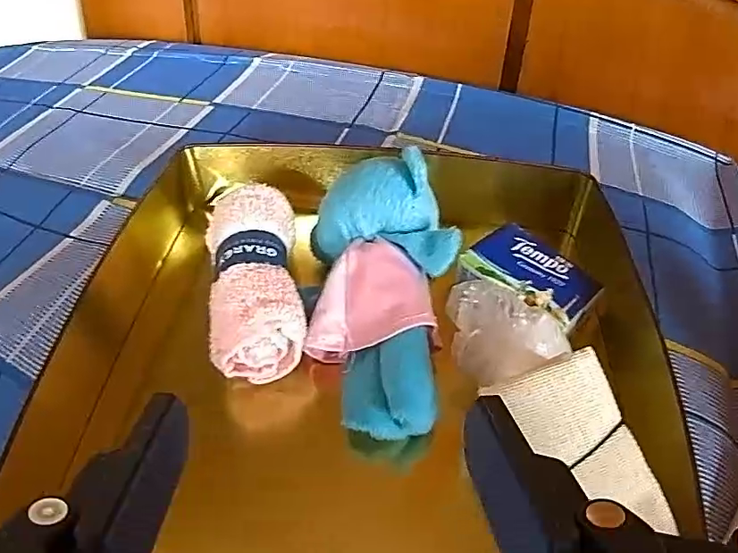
Prompt: Hey, quick question: would the rolled pink towel at (254, 287) be too wide for the gripper if the fingers open to 1 inch?
Response: yes

Prompt: For a robot that picked up the rolled pink towel at (254, 287), which way would it carry it to reach the blue plush toy, left or right in the frame?
Response: right

Prompt: The tissue pack is where the blue plush toy has to end up. Which way does it move, left or right?
Response: right

